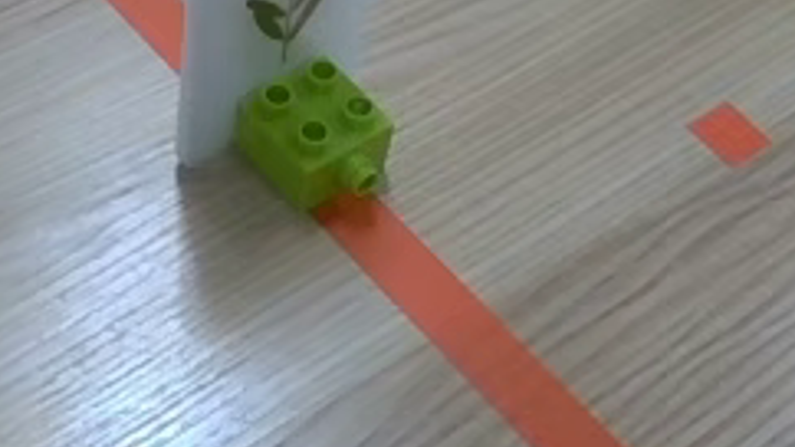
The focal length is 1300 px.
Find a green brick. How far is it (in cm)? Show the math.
Pixel: (317, 136)
Edges: (267, 86), (374, 193)
Size in pixels = √((374 - 267)² + (193 - 86)²) = 151 px
Actual size ≈ 4.2 cm
Distance from the camera = focal length × actual size / size in pixels = 1300 × 4.2 / 151 = 36.2 cm
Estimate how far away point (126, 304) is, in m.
0.346
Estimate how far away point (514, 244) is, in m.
0.363
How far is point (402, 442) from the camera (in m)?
0.329
